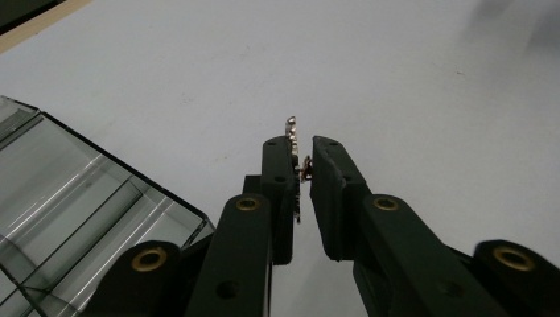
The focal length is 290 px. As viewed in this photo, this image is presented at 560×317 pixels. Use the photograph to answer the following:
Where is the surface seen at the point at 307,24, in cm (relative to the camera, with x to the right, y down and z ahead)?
(2.3, -11.7, 25.0)

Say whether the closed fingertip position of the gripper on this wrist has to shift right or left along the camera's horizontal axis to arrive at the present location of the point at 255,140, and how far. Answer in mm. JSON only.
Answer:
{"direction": "left", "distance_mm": 26}

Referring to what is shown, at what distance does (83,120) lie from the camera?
0.690 feet

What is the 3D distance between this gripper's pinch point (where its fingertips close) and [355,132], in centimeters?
7.9

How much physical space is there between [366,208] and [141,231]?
13.0cm

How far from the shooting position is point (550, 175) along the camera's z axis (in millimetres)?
151

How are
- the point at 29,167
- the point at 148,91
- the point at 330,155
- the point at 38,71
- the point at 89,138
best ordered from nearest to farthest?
the point at 330,155 < the point at 29,167 < the point at 89,138 < the point at 148,91 < the point at 38,71

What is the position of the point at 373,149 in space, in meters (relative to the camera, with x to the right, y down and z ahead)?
(0.055, -0.005, 0.171)

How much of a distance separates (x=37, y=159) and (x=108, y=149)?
0.125 feet

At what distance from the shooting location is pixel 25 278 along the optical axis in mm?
123

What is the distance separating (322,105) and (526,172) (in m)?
0.12

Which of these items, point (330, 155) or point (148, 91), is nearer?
point (330, 155)

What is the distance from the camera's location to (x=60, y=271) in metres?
0.13

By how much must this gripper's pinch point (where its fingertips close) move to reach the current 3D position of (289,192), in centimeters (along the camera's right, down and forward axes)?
(-0.7, 0.7, -3.2)

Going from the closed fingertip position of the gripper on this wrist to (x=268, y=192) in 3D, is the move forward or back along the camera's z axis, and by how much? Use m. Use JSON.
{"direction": "back", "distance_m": 0.031}

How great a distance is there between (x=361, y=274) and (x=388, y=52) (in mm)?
190

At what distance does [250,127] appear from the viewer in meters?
0.19

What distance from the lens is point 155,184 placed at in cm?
11.8

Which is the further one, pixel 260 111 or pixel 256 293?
pixel 260 111

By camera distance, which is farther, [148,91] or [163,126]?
[148,91]

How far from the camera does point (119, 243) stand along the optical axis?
150 mm

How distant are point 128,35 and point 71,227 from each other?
0.20 m

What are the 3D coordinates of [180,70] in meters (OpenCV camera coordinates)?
(-0.081, -0.072, 0.232)

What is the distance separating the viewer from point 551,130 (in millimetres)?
167

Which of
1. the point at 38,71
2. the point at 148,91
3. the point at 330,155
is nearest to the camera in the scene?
the point at 330,155

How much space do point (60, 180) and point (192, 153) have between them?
82mm

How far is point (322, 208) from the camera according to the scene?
0.304 feet
